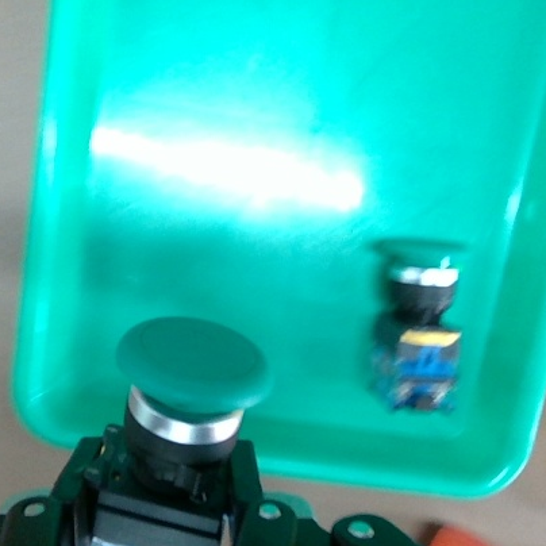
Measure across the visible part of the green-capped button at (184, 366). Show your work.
Physical size ≈ 4.1 cm
Edge pixels: (119, 366), (266, 366)
Apparent size = 266 - 119 = 147 px
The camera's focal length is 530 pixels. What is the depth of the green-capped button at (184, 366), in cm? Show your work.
Depth = focal length · physical size / apparent size = 530 · 4.1 / 147 = 14.8 cm
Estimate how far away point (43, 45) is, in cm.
24.5
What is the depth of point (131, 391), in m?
0.136
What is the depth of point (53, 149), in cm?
23.2
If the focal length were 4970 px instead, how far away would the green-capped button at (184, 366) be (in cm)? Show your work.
Depth = focal length · physical size / apparent size = 4970 · 4.1 / 147 = 138.6 cm
